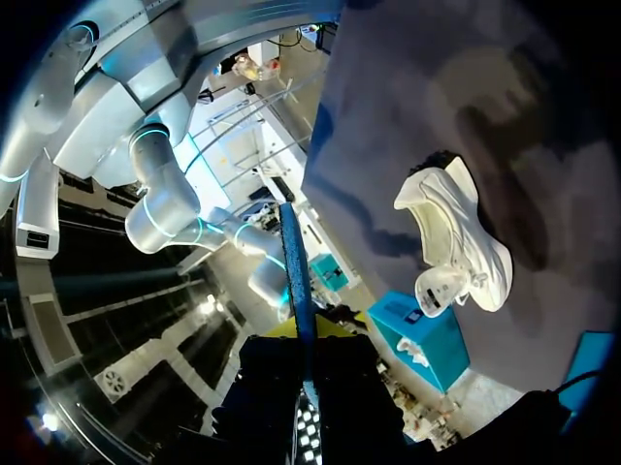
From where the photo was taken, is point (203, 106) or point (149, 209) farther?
point (203, 106)

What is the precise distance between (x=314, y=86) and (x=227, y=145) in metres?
2.45

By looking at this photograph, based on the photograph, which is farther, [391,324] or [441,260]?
[391,324]

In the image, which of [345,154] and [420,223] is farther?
[345,154]

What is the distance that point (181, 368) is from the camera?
3907 millimetres

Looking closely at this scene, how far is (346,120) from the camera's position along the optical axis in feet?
1.33

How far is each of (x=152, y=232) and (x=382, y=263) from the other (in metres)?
0.72

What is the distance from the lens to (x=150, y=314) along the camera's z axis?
4.07 meters

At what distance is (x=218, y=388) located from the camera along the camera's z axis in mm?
4613

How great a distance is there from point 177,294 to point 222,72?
6394 millimetres

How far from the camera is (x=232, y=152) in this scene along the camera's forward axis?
11.727 feet

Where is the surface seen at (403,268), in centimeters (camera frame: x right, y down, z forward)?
(29.6, 9.9, 59.5)

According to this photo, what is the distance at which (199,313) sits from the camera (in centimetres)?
610.7

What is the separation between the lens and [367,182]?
502 mm

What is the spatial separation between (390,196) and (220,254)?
288.51 inches

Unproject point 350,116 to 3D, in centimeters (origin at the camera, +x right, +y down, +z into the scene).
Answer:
(9.1, -26.2, 38.4)

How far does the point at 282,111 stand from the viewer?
2412 millimetres

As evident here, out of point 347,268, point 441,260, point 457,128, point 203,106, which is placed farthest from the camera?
point 203,106

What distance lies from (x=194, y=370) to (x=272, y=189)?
545.3 cm

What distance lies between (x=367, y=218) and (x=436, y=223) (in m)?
0.35

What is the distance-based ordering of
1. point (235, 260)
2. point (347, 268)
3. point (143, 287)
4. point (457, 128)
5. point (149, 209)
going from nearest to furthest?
1. point (457, 128)
2. point (149, 209)
3. point (347, 268)
4. point (143, 287)
5. point (235, 260)

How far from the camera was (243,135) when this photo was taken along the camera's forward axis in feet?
10.93

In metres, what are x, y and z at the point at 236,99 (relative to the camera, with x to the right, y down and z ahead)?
(-1.227, -2.334, 2.735)
